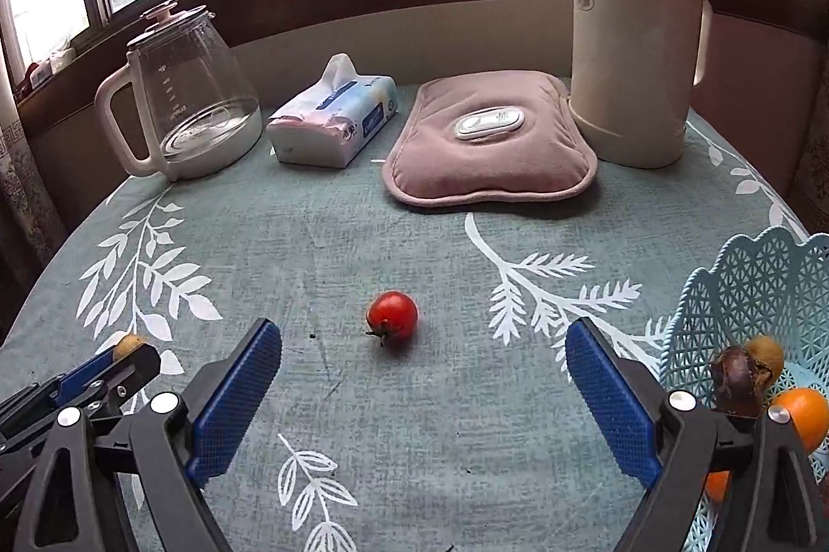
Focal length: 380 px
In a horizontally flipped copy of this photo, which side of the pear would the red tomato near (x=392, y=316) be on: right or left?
left
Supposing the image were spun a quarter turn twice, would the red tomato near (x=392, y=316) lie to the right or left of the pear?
left
